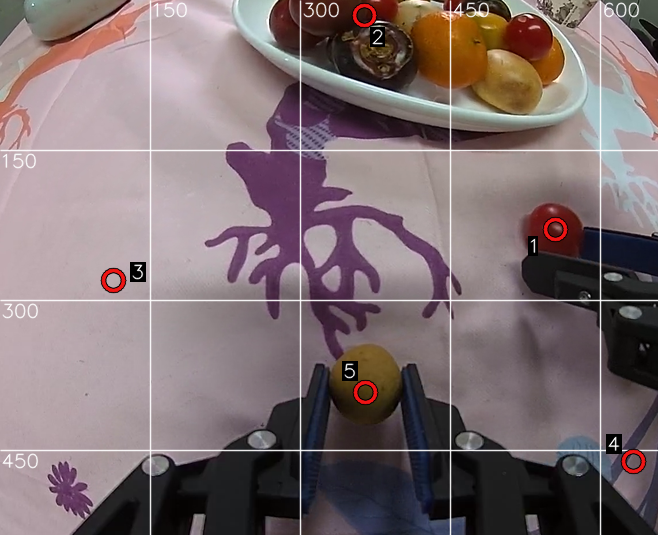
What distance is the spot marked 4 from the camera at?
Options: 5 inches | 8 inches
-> 5 inches
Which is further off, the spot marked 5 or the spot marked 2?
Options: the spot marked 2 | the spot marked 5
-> the spot marked 2
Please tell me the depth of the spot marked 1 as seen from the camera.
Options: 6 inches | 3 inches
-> 6 inches
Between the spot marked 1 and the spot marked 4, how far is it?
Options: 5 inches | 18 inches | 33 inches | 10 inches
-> 5 inches
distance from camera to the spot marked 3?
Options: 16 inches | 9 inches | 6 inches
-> 6 inches
